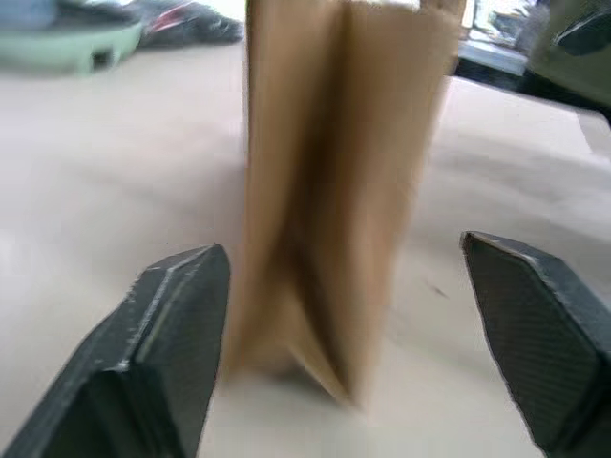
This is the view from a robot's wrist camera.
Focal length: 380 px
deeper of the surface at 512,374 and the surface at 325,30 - the surface at 325,30
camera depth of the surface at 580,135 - 51 centimetres
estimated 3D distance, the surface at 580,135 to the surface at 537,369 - 57 centimetres
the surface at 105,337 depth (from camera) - 6 centimetres
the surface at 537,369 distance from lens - 7 centimetres
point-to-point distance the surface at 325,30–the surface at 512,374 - 11 centimetres
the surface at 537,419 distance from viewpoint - 7 centimetres
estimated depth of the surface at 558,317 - 6 centimetres
